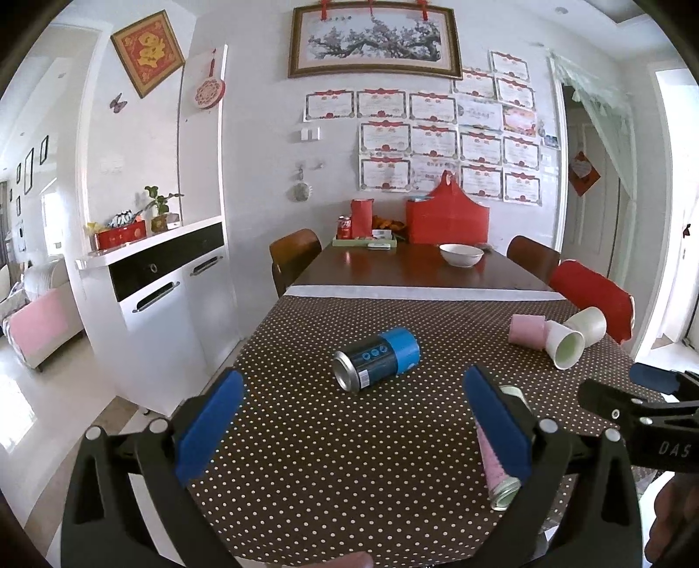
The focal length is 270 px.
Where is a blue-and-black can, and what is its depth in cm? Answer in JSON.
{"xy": [389, 354], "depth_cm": 35.9}
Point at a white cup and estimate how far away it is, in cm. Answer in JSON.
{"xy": [564, 342], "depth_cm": 37.5}
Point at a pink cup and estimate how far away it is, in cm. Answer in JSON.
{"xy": [527, 330], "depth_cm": 41.7}
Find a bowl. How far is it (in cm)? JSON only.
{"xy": [459, 255], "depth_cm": 89.6}
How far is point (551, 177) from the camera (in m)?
1.22
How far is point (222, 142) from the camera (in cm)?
133.9
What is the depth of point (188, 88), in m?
1.15
